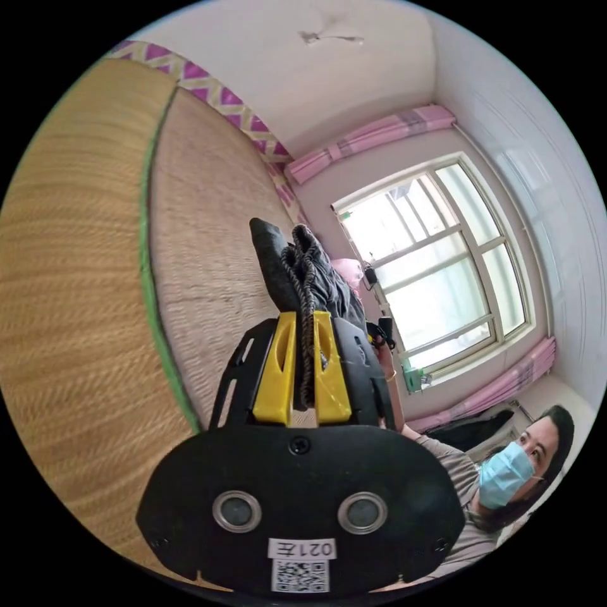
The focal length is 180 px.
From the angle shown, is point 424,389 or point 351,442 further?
point 424,389

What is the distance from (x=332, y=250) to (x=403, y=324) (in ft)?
4.165

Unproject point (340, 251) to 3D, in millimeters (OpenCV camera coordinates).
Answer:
(445, -705, 2158)

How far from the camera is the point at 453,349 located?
1776mm

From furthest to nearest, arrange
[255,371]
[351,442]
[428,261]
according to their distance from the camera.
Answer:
[428,261]
[255,371]
[351,442]

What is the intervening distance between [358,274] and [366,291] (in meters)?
0.675

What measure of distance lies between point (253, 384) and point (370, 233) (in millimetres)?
2244

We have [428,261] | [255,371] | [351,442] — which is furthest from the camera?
[428,261]

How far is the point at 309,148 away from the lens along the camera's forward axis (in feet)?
6.055

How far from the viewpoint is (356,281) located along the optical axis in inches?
59.54

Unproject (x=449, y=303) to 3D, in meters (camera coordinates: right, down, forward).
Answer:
(1.692, -0.052, 1.689)

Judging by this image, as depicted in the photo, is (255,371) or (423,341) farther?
(423,341)

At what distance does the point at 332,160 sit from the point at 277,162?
2.428ft

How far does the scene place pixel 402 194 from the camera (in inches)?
63.51

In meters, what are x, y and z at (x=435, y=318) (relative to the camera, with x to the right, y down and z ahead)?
(1.549, 0.119, 1.787)

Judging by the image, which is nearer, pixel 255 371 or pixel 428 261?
pixel 255 371

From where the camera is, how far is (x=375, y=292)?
6.898 ft

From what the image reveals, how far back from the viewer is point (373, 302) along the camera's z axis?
2.066 m

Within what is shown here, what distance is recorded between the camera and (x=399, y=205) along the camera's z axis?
166.9 centimetres

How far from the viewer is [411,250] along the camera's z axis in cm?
171.2

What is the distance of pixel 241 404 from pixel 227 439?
0.059ft

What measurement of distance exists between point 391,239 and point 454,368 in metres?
1.830

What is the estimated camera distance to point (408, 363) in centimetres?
200.1
